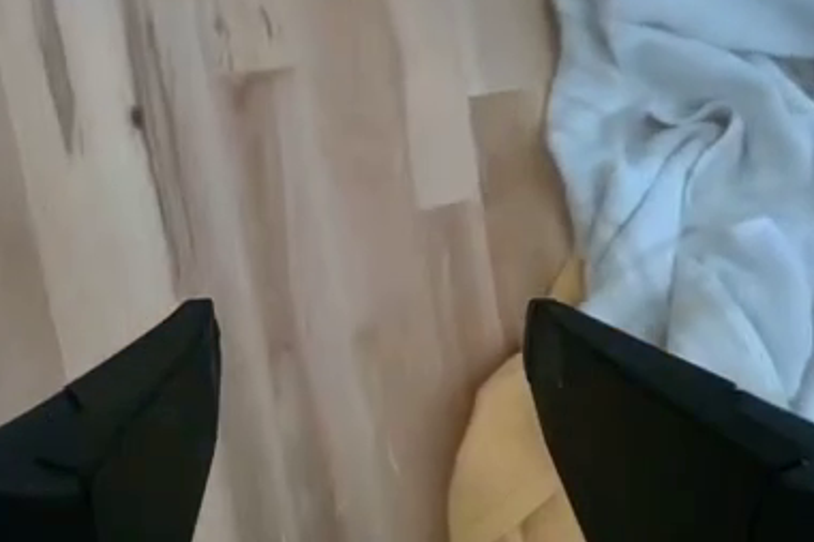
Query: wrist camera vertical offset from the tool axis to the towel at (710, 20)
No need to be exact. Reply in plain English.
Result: Moving 3 centimetres up aligns it.
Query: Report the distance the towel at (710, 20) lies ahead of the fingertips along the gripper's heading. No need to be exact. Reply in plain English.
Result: Around 28 centimetres forward.
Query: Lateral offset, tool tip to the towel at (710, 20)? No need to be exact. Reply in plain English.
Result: 20 centimetres to the right to line up with the towel at (710, 20).
